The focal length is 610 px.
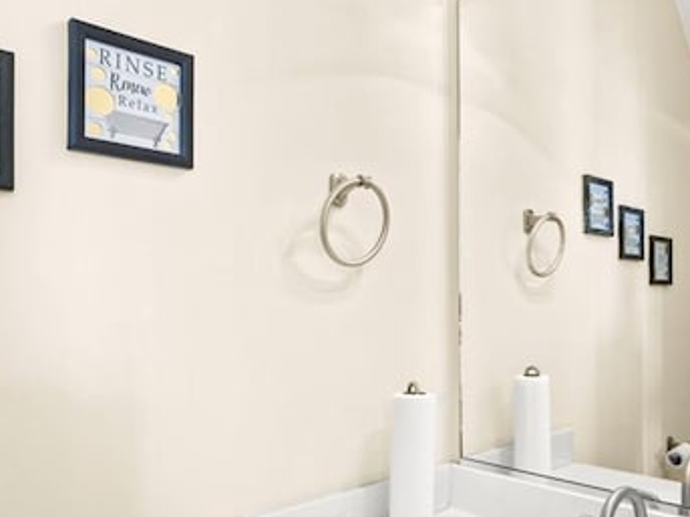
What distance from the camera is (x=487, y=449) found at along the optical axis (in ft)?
4.41

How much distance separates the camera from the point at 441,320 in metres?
1.41

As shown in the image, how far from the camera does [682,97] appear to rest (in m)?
1.12

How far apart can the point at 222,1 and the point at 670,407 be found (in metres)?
1.08

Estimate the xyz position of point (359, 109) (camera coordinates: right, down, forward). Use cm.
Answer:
(3, -30, 130)

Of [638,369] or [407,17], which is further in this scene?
[407,17]

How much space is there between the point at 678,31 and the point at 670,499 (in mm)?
870

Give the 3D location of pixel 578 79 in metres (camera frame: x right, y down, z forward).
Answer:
(0.49, -0.37, 1.30)

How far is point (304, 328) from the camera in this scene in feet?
3.82

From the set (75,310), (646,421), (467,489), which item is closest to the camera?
(75,310)

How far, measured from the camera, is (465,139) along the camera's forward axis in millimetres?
1461

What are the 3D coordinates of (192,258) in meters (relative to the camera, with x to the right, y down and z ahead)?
(-0.25, 0.00, 1.03)

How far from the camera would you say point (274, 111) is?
116cm

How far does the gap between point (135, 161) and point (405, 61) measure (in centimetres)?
68

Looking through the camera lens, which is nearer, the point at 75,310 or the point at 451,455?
the point at 75,310

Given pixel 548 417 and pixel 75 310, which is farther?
pixel 548 417

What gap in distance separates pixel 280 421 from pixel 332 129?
0.57 m

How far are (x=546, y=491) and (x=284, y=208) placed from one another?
76 centimetres

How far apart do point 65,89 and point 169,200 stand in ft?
0.67

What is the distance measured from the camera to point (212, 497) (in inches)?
40.4

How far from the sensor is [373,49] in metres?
1.34

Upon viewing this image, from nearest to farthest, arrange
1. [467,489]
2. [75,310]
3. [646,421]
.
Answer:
1. [75,310]
2. [646,421]
3. [467,489]

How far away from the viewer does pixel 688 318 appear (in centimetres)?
107
